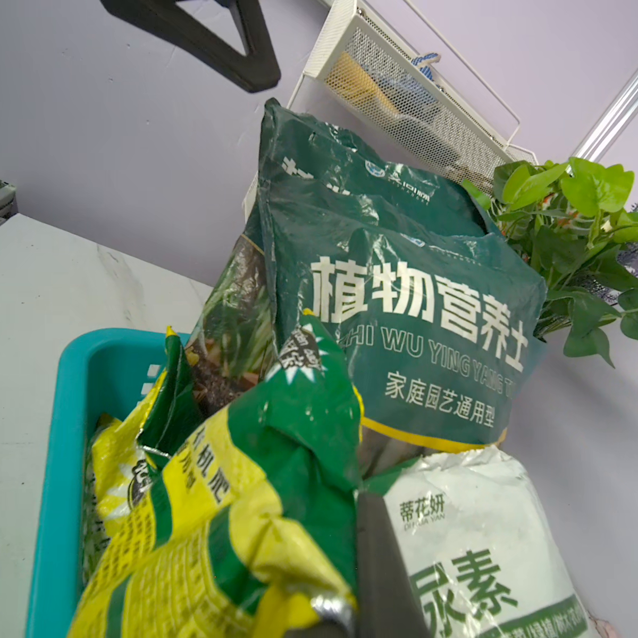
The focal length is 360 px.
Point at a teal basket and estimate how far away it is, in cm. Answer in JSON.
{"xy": [105, 364], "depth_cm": 21.5}
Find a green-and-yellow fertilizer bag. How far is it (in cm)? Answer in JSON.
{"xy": [268, 570], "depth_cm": 6.3}
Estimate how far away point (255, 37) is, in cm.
15.2
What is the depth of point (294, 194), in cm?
21.4
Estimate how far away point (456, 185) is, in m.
0.310
